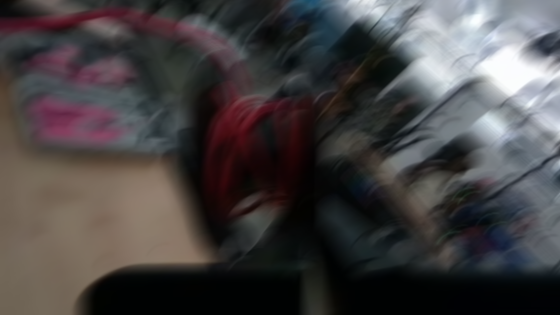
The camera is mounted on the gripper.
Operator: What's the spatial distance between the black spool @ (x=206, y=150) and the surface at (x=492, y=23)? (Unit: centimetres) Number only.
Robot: 474
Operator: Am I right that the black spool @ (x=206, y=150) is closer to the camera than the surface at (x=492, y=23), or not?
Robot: yes
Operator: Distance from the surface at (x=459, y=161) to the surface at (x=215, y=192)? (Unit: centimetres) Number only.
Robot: 326
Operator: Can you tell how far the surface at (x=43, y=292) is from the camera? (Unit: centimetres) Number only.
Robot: 27
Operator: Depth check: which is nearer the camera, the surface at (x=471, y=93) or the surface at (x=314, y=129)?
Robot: surface at (x=314, y=129)
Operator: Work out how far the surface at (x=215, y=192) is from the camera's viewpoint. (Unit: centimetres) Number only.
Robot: 11
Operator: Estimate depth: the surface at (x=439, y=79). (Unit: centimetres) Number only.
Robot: 436
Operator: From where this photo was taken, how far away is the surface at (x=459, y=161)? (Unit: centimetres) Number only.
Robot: 282
